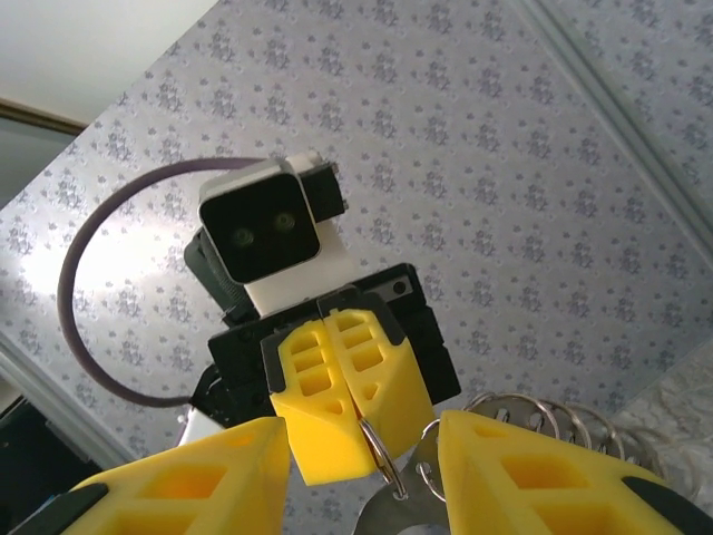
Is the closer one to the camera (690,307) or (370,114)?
(370,114)

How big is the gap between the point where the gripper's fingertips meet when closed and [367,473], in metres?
0.04

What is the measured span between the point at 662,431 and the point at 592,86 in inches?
21.27

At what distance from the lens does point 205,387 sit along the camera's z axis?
11.67 inches

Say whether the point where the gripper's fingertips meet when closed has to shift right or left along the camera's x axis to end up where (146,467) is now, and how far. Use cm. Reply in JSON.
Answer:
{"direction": "left", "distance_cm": 3.5}

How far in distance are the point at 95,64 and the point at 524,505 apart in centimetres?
275.2

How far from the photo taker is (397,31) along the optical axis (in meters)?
0.69

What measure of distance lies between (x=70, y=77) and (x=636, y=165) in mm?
2524

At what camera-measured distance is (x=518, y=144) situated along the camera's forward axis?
720mm

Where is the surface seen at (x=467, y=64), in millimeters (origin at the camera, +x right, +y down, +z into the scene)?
(177, -331, 701)

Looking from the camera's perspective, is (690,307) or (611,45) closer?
(611,45)

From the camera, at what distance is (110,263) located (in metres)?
0.72

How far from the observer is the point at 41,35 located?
187.3 cm

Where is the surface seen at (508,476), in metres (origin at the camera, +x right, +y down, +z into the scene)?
(0.023, 0.031, 0.065)

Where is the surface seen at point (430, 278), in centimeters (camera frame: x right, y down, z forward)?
(12.4, 1.7, 74.4)

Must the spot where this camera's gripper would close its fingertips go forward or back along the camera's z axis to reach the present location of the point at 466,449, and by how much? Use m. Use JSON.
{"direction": "back", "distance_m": 0.020}

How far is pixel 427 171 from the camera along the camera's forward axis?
2.366 ft

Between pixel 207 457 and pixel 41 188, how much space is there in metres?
0.81

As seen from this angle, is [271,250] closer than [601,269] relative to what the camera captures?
Yes

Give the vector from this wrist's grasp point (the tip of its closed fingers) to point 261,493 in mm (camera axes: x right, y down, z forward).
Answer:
(-17, 2, -21)

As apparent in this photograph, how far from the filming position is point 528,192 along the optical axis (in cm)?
73.1

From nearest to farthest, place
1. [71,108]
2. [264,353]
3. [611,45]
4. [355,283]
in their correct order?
[264,353] → [355,283] → [611,45] → [71,108]

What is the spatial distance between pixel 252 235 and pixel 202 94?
61.0cm

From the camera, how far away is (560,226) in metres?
0.74

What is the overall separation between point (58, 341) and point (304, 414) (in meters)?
0.79

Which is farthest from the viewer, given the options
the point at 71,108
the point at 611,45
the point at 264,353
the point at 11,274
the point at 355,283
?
the point at 71,108

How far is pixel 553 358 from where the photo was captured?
0.77 m
